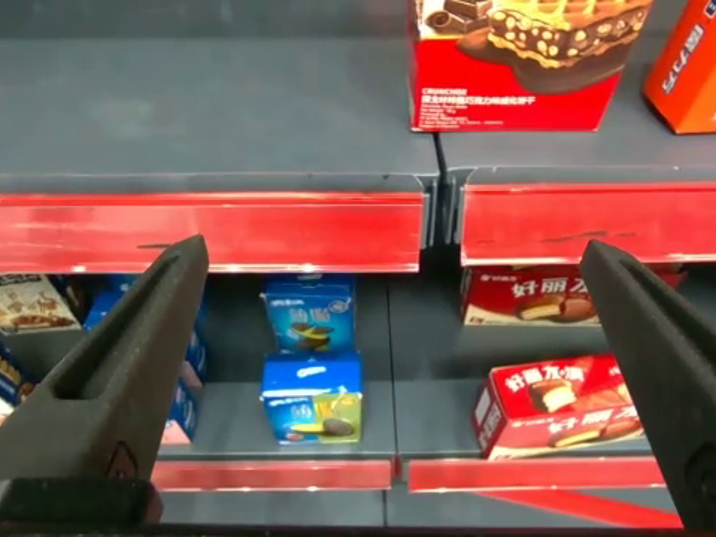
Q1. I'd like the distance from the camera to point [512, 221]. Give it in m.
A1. It's about 0.238 meters away.

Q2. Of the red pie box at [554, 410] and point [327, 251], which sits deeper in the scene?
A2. the red pie box at [554, 410]

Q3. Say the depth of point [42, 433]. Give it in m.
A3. 0.070 meters from the camera.

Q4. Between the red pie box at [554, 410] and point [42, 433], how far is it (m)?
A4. Close to 0.483 meters.

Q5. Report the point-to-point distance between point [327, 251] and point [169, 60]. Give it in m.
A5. Best guess: 0.174 meters.

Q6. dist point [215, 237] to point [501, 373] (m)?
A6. About 0.359 meters.

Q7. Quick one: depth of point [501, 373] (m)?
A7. About 0.498 meters from the camera.

